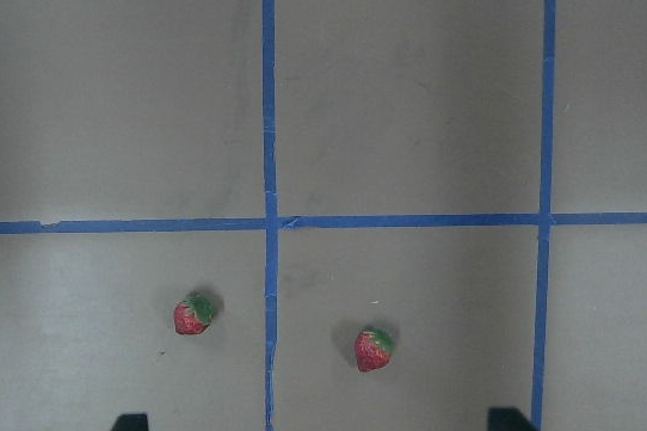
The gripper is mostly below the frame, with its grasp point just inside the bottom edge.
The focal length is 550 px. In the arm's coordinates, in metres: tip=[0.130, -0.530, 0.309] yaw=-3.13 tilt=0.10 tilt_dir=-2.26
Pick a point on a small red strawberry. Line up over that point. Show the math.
Small red strawberry: pixel (373, 346)
Going straight down, the gripper lands at: (266, 283)
Gap right in the picture ~ 0.085 m
Gap up in the picture ~ -0.051 m
Picture right, in the arm's axes = (cos(yaw), sin(yaw)) = (cos(-3.13), sin(-3.13)) = (-1.000, -0.012)
Picture up, in the arm's axes = (-sin(yaw), cos(yaw)) = (0.012, -1.000)
Move = gap right * picture right + gap up * picture up = 0.085 * (-1.000, -0.012) + (-0.051) * (0.012, -1.000) = (-0.086, 0.050) m
Goal = tip + move = (0.130, -0.530) + (-0.086, 0.050) = (0.044, -0.480) m
Length of the move = sqrt((-0.086)**2 + 0.050**2) = 0.099 m
Lined up before moving (within 0.02 m)? 0.099 >= 0.02, so no
